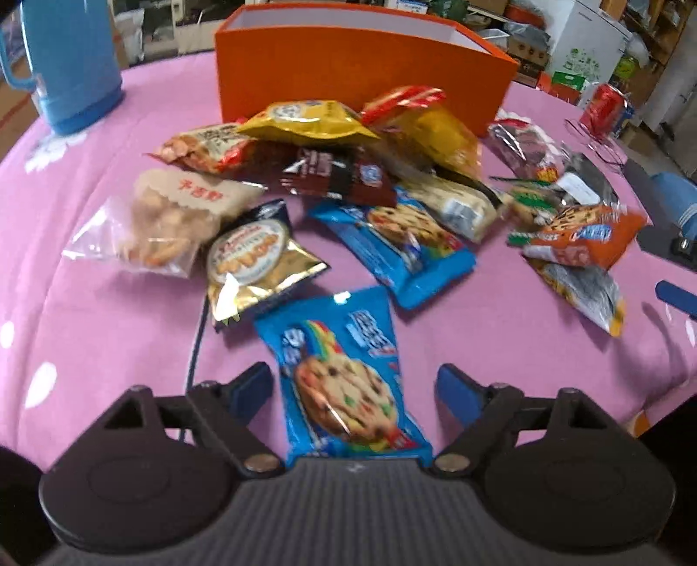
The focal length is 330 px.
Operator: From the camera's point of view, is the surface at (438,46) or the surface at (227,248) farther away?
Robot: surface at (438,46)
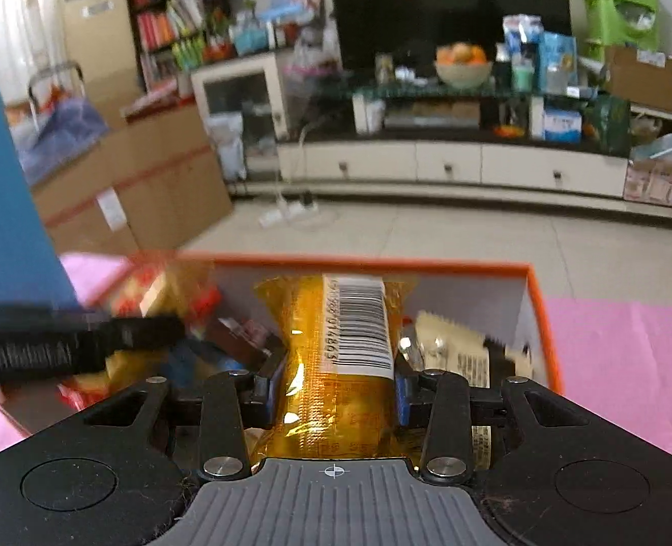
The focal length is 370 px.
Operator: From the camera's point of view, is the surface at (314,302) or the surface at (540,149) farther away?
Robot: surface at (540,149)
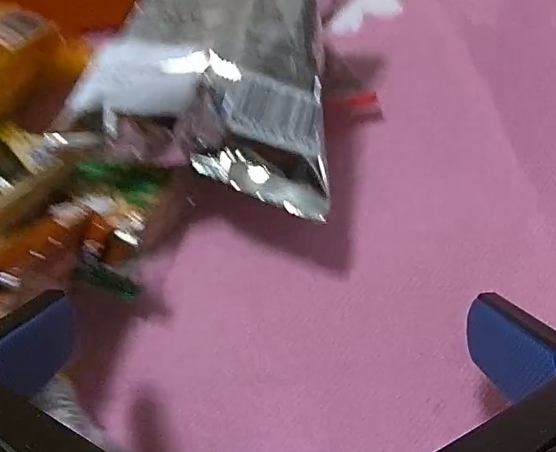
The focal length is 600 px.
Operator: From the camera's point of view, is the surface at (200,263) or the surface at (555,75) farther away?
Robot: surface at (555,75)
